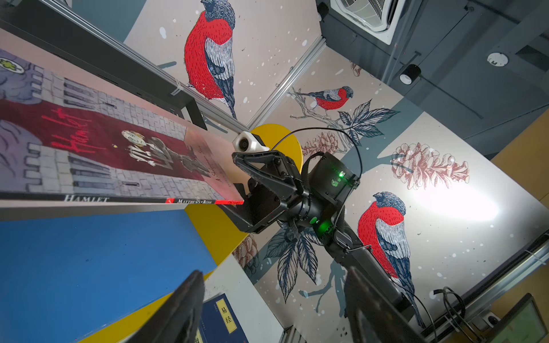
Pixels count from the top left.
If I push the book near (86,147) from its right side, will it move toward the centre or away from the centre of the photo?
Away from the centre.
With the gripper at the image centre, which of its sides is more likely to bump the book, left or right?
Left.
